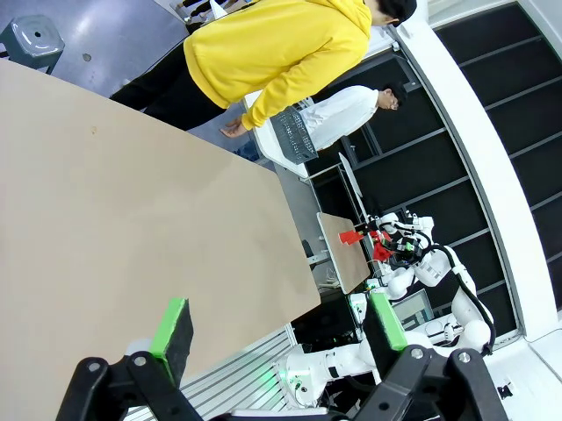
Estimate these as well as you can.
(1) depth of pixel column 494, row 260
Solution: The camera is separated from pixel column 494, row 260 by 11.3 ft.
(2) Quick one: depth of pixel column 19, row 160?
Solution: The distance between the lens and pixel column 19, row 160 is 1.2 ft.
(3) Estimate the distance between the camera and pixel column 51, row 12.
Solution: The picture puts pixel column 51, row 12 at a depth of 4.5 ft.
